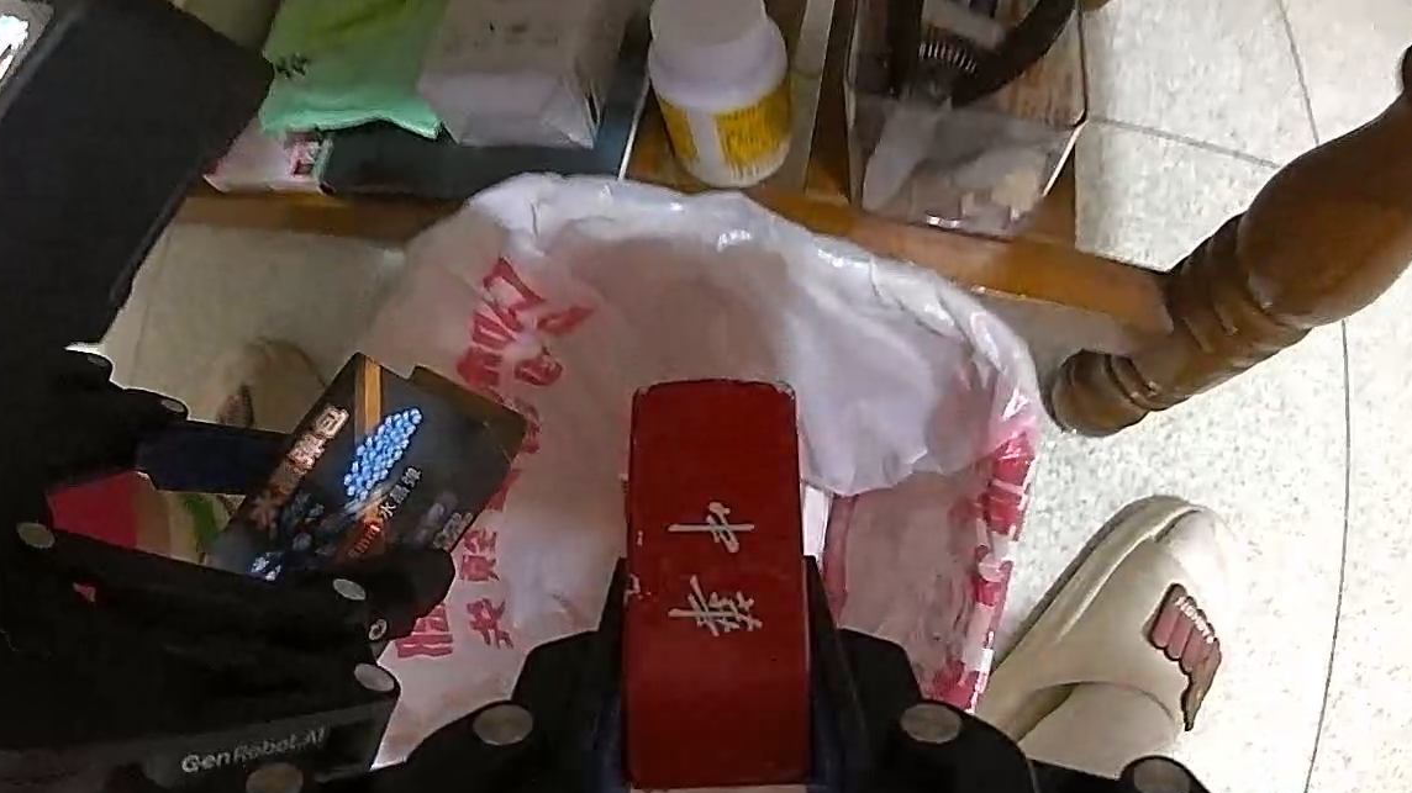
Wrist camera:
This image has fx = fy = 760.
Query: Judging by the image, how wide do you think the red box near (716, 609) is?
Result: Maybe 0.9 inches.
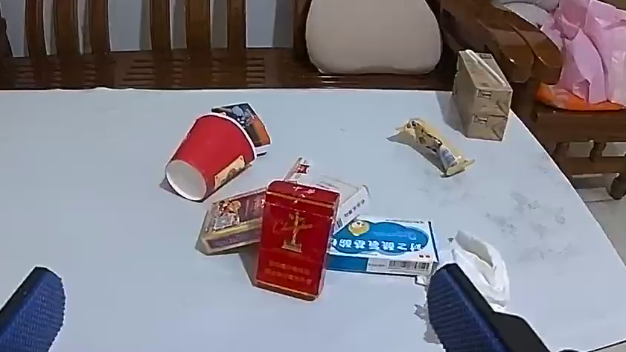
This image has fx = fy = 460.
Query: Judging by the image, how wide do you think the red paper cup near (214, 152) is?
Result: Maybe 2.7 inches.
